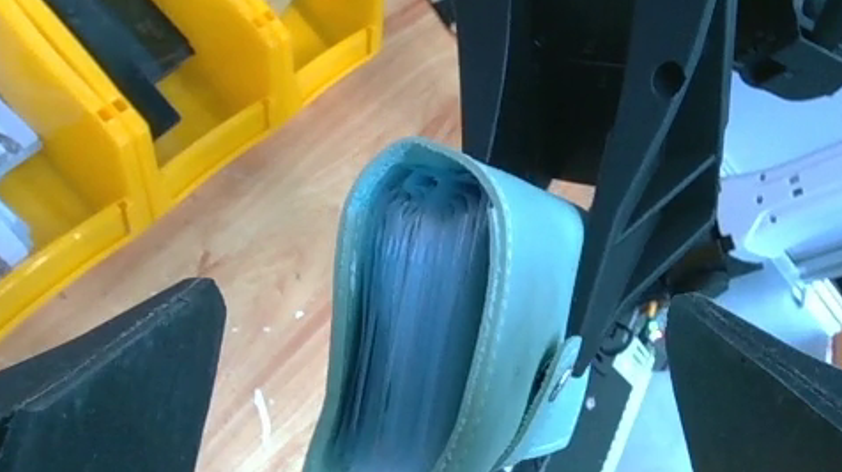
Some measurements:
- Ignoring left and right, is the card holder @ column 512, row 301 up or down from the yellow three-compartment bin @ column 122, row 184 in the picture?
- down
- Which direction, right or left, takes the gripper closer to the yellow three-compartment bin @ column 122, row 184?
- left
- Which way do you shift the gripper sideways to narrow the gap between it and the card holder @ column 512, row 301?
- right
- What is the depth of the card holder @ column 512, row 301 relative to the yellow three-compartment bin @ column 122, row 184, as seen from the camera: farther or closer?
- closer
